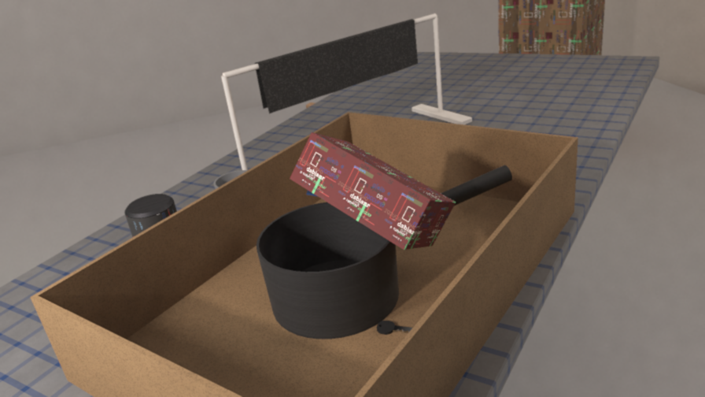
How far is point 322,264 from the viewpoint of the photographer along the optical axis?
33.08 inches

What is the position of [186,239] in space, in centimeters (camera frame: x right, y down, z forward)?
(-22.3, 5.4, 80.1)

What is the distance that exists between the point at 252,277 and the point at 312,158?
0.241m

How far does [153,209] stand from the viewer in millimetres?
796

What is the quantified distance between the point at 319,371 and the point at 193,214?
0.286m

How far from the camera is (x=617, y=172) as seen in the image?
2688 millimetres

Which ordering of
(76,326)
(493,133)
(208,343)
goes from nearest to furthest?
(76,326) < (208,343) < (493,133)

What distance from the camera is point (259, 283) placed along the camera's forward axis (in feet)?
2.704

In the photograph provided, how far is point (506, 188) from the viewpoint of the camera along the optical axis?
0.941 m

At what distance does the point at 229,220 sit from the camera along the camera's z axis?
2.825ft

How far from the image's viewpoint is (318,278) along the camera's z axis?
660mm

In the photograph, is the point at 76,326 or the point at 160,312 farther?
the point at 160,312

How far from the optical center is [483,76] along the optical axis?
1564 mm

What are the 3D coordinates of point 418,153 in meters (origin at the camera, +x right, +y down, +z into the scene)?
(0.111, -0.075, 1.009)

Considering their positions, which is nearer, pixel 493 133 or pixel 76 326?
pixel 76 326

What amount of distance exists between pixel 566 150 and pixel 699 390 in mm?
1119

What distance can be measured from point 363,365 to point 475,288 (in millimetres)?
152

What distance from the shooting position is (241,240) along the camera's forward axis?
35.02 inches

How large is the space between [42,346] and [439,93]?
0.898 metres

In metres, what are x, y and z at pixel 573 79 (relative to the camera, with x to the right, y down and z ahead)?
(0.538, -0.290, 1.451)

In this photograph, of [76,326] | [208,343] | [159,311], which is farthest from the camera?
[159,311]

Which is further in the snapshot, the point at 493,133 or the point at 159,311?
the point at 493,133

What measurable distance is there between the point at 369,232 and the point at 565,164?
0.282 meters
